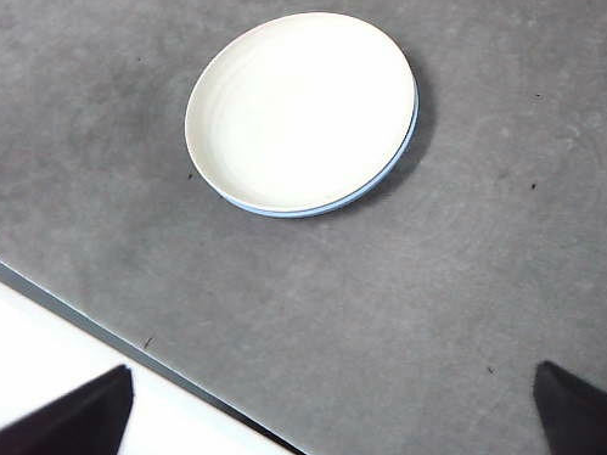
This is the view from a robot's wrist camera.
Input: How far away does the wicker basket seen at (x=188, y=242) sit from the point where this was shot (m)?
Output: not found
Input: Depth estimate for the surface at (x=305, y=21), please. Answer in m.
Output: approx. 0.519 metres
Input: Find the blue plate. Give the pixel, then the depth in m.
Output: (x=389, y=167), 0.442 metres
